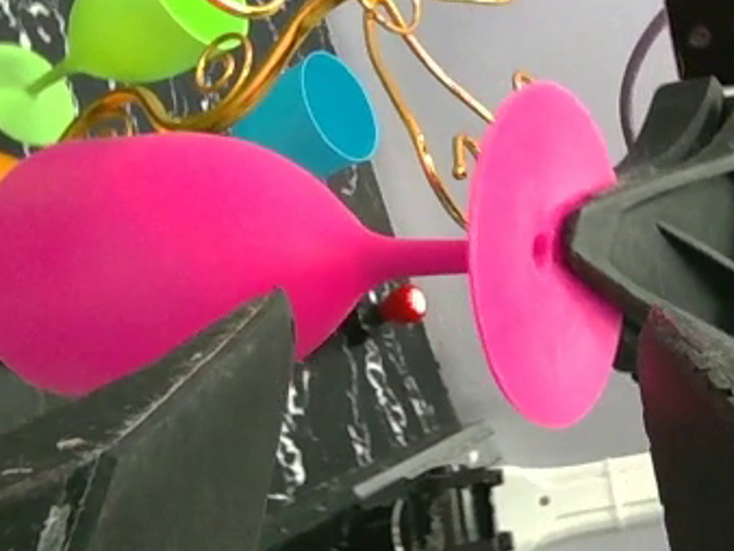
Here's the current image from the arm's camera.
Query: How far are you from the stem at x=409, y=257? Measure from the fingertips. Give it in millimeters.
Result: 52mm
